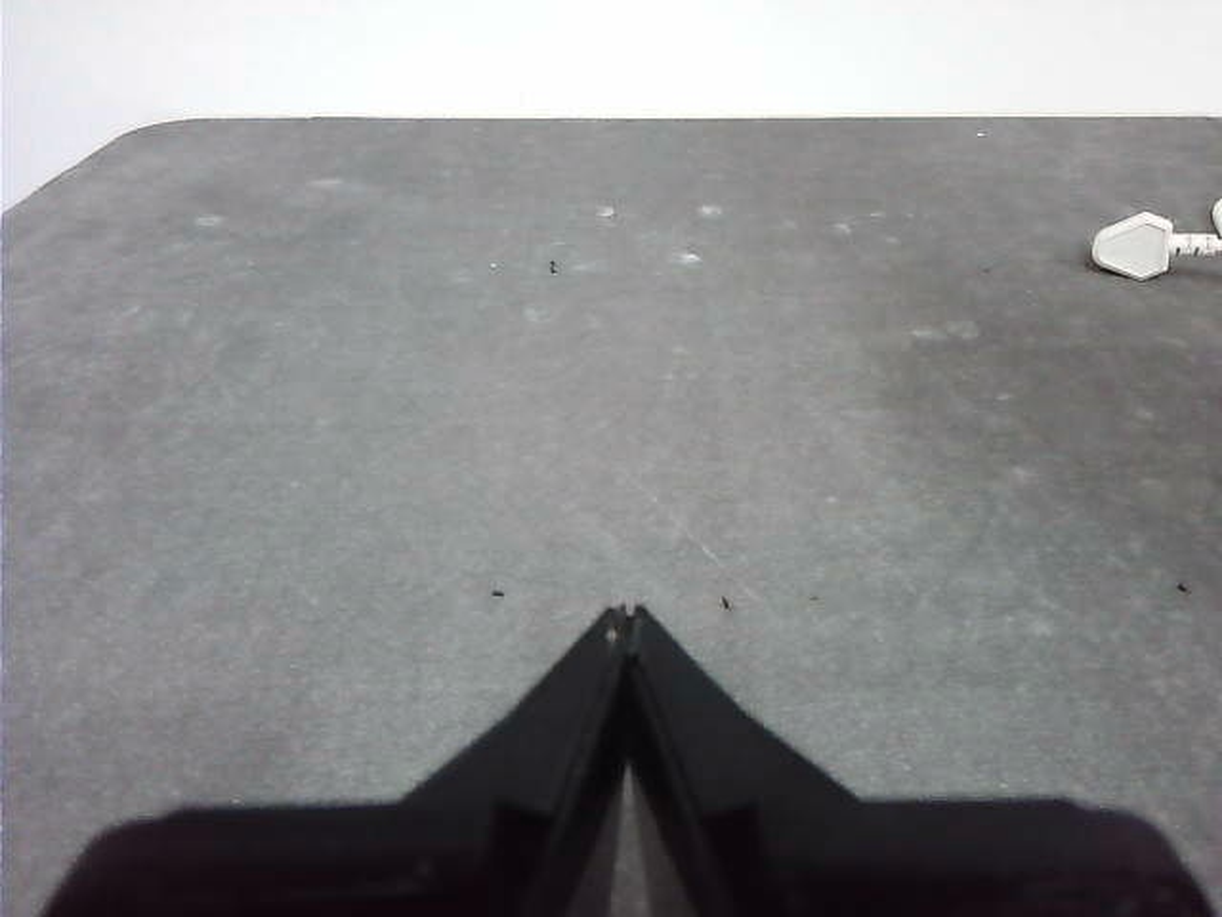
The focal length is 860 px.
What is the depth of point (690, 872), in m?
0.080
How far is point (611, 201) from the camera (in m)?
0.540
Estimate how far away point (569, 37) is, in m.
0.645
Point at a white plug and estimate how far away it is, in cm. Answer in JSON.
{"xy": [1135, 247], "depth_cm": 45.7}
